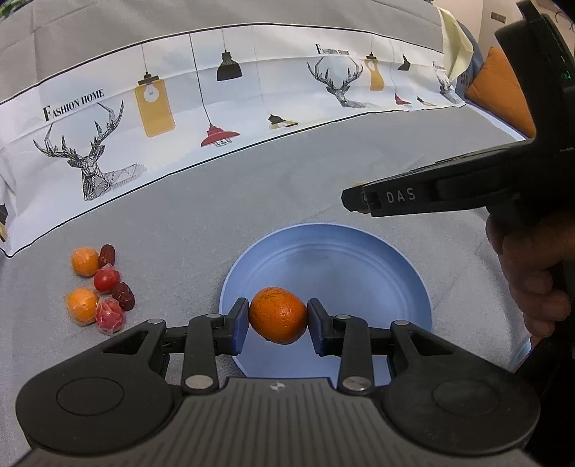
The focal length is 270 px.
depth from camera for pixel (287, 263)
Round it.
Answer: ~11 in
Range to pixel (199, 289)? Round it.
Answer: ~10 in
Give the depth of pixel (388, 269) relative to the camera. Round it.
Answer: ~11 in
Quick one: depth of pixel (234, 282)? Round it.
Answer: ~10 in
